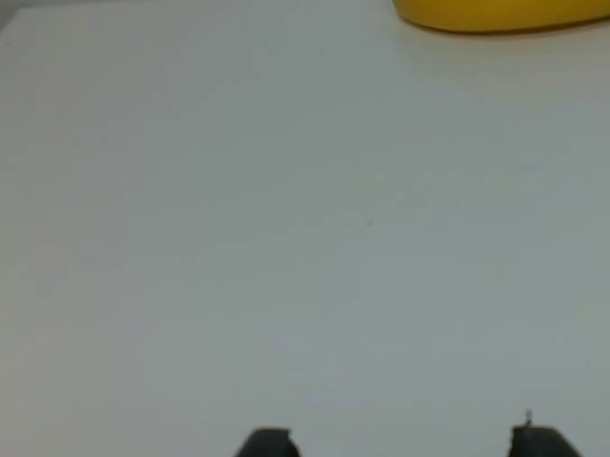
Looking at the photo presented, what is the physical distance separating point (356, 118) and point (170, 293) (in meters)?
0.128

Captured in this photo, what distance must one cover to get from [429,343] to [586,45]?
0.693ft

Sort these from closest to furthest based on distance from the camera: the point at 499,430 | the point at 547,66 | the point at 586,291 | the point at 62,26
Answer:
the point at 499,430, the point at 586,291, the point at 547,66, the point at 62,26

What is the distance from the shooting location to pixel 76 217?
416 mm

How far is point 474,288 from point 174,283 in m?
0.109

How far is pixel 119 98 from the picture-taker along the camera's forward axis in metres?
0.490

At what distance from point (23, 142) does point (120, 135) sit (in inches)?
1.77

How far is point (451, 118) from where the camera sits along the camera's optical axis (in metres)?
0.437

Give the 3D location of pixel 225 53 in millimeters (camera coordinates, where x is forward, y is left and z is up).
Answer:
(512, 39, 87)

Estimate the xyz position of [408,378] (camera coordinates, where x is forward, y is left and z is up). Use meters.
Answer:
(0.318, -0.033, -0.048)

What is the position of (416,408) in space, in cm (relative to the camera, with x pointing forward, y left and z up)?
(30.7, -3.4, -5.5)

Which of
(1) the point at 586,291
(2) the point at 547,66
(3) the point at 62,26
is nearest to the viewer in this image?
(1) the point at 586,291

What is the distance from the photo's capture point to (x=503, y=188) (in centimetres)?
39.2

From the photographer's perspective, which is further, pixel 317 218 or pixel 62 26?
pixel 62 26

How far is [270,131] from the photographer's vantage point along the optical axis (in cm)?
44.8

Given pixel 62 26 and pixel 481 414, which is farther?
pixel 62 26

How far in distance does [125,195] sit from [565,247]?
0.590 feet

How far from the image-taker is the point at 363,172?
0.413m

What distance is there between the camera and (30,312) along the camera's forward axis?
0.371m

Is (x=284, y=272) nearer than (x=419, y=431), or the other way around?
(x=419, y=431)

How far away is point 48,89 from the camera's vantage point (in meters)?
0.505

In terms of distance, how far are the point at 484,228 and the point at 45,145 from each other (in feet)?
0.676

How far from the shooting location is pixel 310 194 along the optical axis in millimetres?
405
